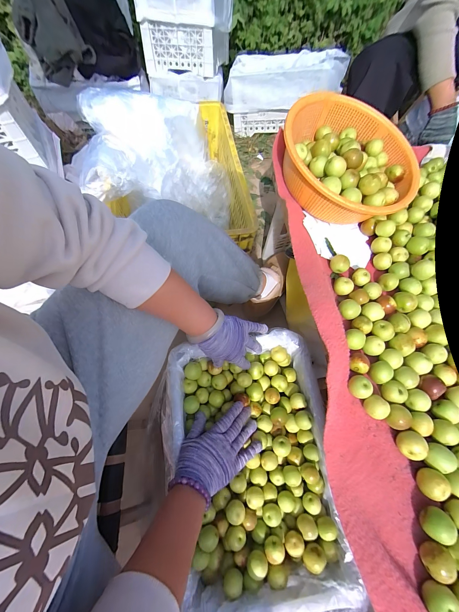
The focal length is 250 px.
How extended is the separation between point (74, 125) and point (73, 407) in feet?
4.476

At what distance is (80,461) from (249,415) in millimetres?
344

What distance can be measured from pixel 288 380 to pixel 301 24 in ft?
6.360

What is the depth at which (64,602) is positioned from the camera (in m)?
0.238

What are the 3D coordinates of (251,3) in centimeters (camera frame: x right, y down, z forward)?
(12.0, -163.0, 132.8)

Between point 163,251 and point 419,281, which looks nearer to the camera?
point 163,251

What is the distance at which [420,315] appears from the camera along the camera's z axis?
0.404 metres

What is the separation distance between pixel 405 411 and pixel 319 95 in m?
0.574

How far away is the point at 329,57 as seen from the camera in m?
1.058

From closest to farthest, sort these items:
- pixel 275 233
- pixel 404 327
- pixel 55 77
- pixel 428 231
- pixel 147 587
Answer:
pixel 147 587 < pixel 404 327 < pixel 428 231 < pixel 275 233 < pixel 55 77

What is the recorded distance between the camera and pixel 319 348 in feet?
2.075

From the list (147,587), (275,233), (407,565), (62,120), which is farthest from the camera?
(62,120)

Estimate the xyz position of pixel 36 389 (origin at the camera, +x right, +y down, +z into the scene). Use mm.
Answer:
(-144, 62, 184)

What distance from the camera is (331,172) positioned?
0.414m

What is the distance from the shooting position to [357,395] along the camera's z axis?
355 millimetres

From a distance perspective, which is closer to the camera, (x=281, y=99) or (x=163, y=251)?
(x=163, y=251)

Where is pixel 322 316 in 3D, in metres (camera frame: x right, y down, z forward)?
(0.141, 0.015, 0.374)

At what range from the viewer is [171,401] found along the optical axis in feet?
1.512

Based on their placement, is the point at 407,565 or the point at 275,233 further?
the point at 275,233

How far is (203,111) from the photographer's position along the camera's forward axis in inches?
31.20

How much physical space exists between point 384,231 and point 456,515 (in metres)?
0.423

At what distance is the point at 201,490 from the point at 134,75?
1.483 m

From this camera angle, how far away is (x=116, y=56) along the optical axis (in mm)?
1012
